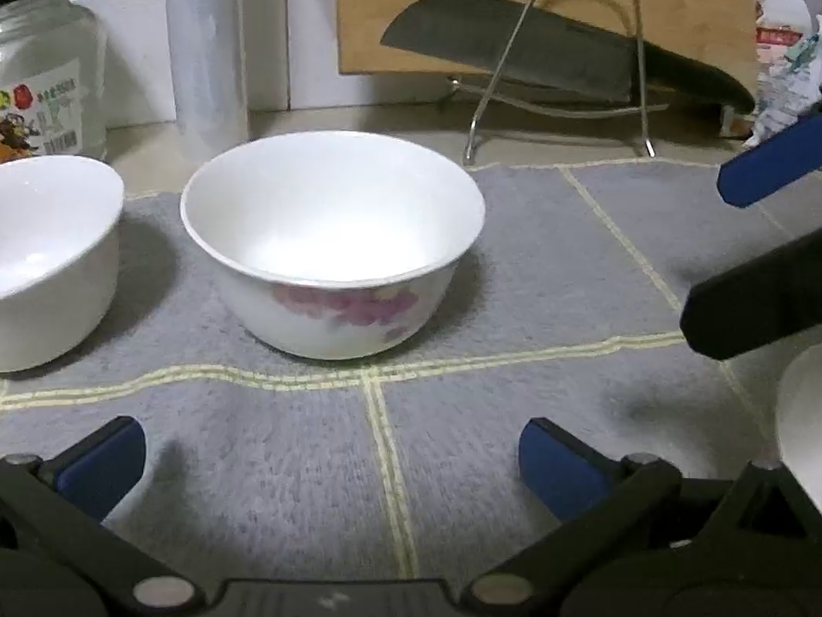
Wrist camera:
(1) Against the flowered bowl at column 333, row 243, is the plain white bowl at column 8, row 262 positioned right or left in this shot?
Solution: left
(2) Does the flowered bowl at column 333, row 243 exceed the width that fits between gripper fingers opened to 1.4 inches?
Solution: Yes
